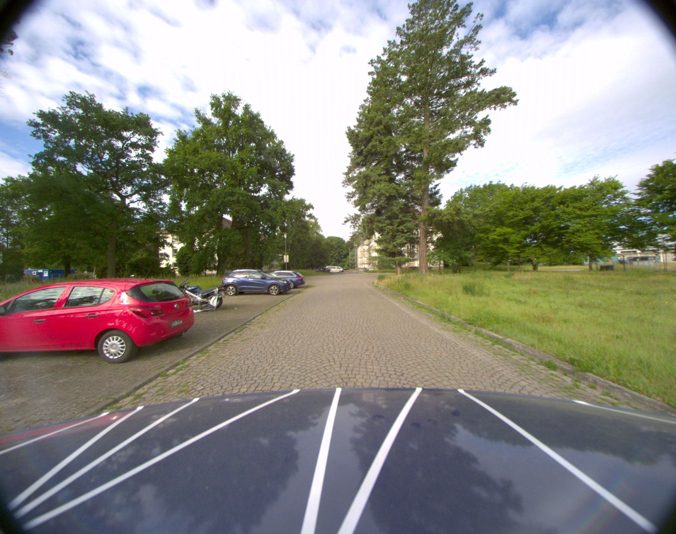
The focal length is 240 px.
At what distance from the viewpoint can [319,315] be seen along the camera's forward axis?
816 centimetres

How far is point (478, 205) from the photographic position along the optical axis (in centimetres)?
4327

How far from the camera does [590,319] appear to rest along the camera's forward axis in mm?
6398

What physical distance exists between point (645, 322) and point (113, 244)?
34105 mm

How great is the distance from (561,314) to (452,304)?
120 inches

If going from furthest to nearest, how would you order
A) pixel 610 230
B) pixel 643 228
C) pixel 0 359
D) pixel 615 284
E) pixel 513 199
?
pixel 513 199
pixel 610 230
pixel 643 228
pixel 615 284
pixel 0 359

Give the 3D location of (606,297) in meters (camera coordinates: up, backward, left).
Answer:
(-1.10, -9.40, -10.59)

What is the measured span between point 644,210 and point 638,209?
1.14 m

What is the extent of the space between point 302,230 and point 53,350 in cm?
7145

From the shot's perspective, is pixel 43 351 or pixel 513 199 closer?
pixel 43 351

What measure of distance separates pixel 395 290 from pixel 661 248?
21.5m

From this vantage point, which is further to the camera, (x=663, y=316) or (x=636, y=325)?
(x=663, y=316)

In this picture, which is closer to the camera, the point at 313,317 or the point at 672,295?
the point at 313,317

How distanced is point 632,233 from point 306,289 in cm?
3171

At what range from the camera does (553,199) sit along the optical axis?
90.0 feet

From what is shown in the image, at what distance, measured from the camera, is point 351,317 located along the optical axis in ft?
25.8

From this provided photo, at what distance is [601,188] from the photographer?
24.0 meters

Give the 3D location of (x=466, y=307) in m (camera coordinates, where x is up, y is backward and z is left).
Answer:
(-1.24, -7.90, -4.24)

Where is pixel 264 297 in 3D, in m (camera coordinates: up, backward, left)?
(-1.68, -14.40, 4.53)

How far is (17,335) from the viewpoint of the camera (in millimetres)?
4056

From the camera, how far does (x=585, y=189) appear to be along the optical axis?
81.3 feet

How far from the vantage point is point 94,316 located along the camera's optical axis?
13.6 feet

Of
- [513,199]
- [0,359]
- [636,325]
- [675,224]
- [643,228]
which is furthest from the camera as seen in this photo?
[513,199]
